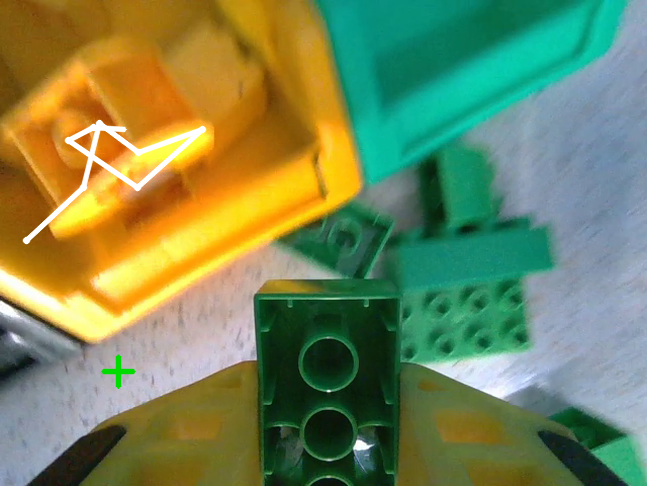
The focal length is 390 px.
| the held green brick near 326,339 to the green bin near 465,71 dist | 11.5 centimetres. |
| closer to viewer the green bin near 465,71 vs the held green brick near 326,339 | The held green brick. |
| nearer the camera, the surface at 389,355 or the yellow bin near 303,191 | The surface at 389,355. |
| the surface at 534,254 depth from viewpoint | 15.7 centimetres. |
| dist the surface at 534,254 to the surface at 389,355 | 10.4 centimetres. |
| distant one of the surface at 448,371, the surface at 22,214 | The surface at 448,371. |
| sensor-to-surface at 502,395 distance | 18.4 centimetres. |
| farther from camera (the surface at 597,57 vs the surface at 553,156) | The surface at 553,156. |
